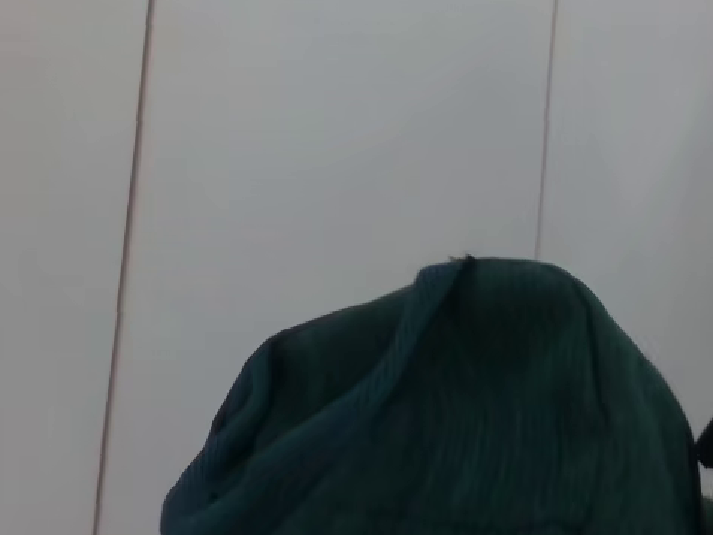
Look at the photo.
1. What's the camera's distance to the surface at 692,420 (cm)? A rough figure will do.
95 cm
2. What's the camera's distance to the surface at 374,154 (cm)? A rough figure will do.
65 cm
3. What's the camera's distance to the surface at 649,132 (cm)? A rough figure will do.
90 cm
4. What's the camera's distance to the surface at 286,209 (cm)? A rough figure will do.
60 cm
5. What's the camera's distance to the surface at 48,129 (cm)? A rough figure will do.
49 cm
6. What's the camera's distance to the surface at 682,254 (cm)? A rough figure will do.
94 cm
